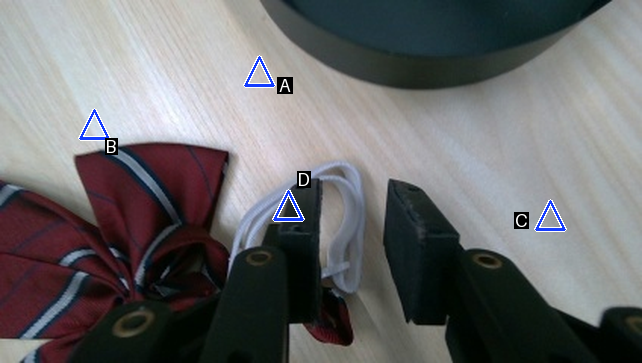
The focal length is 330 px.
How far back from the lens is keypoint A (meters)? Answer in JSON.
{"value_m": 0.134}
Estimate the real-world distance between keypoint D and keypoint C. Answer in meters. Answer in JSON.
{"value_m": 0.103}
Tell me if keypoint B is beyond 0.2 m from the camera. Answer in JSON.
{"value": false}
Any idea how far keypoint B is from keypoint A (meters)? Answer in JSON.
{"value_m": 0.074}
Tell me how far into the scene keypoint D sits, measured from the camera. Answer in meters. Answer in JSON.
{"value_m": 0.085}
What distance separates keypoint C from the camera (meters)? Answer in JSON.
{"value_m": 0.123}
